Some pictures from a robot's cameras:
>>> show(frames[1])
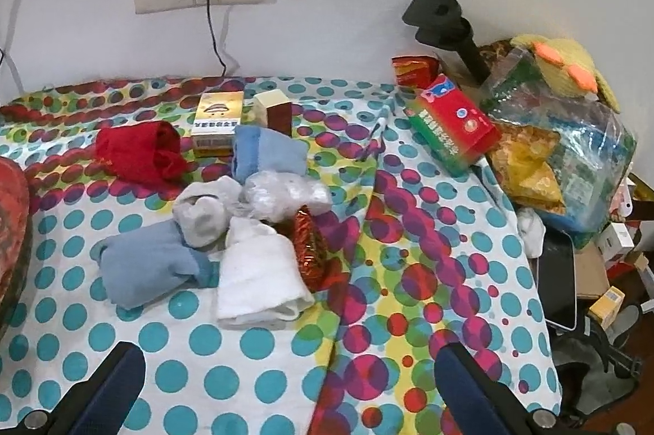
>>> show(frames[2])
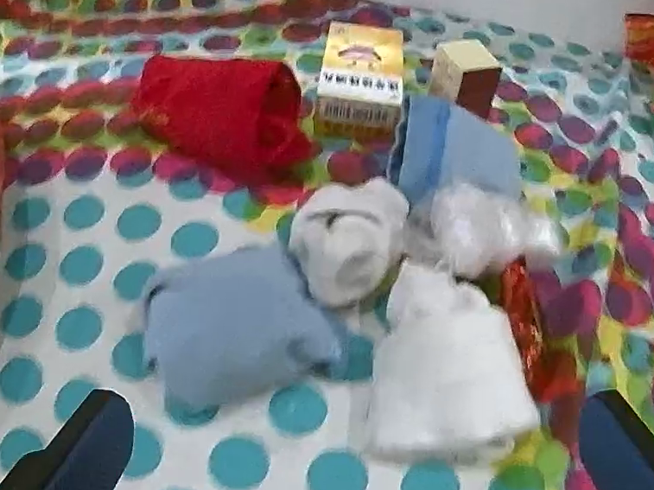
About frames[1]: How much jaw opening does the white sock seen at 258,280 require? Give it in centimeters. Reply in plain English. I'd estimate 5.8 centimetres.
